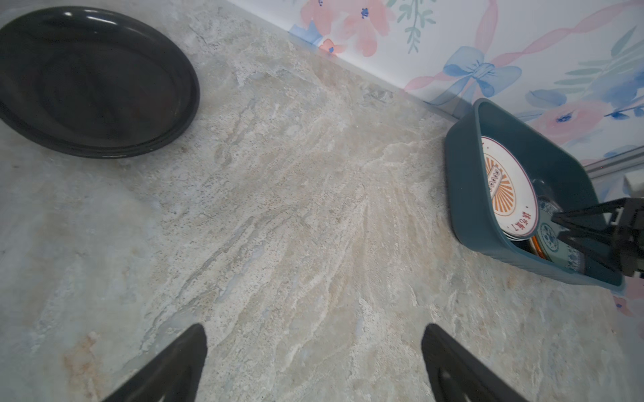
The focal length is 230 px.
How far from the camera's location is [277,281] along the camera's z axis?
0.23 meters

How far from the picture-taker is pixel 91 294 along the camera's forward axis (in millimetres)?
172

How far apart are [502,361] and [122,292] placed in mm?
463

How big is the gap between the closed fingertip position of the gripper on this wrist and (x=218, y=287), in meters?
0.15

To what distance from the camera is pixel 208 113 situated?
25.4 cm

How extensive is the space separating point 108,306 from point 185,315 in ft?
0.18

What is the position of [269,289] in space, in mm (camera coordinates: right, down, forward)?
(-47, 77, 224)

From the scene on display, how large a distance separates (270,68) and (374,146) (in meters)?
0.18

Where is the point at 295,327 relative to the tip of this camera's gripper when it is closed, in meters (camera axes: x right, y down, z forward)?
(-0.020, 0.062, 0.130)

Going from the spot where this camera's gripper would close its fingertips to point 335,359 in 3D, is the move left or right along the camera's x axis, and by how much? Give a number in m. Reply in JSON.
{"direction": "right", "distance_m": 0.020}

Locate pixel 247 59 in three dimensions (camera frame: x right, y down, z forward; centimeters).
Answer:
(-9.2, -18.1, 29.7)

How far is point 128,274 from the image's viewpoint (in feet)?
0.61

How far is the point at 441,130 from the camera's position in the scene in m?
0.43

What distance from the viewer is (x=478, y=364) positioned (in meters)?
0.07

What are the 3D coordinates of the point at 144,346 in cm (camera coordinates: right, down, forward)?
(-13.5, 10.2, 17.6)

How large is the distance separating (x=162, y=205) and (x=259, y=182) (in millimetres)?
93

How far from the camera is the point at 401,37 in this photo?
364 mm

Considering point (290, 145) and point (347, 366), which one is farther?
point (290, 145)

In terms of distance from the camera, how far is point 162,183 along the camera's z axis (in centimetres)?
21.5

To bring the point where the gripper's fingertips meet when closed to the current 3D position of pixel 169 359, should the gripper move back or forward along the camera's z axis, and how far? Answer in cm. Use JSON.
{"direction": "back", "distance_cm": 2.4}

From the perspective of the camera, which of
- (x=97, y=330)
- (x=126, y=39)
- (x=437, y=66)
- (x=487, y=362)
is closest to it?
(x=97, y=330)

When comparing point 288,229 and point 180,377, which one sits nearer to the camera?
point 180,377

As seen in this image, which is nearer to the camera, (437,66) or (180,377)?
(180,377)

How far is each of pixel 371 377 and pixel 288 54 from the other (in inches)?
15.79

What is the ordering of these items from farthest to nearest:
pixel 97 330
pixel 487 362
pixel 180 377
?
pixel 487 362, pixel 97 330, pixel 180 377

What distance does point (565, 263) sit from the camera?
1.400ft

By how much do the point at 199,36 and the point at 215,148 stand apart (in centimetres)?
14.7
